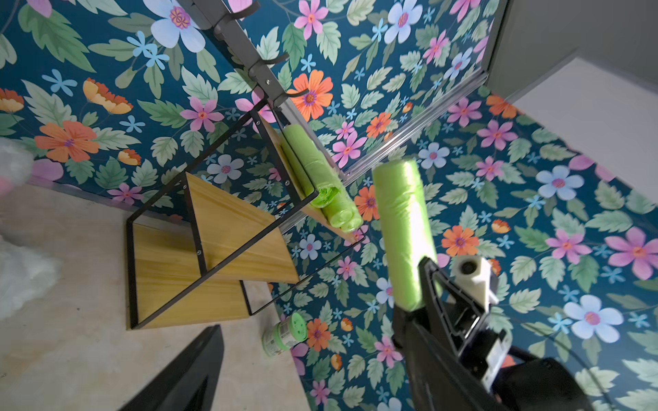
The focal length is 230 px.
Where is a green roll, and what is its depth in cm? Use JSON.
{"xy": [398, 194], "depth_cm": 21.3}
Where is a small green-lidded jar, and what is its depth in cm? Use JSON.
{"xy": [289, 333], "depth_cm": 58.6}
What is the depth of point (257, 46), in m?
0.410
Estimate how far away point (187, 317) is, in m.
0.463
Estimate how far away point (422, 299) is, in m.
0.210
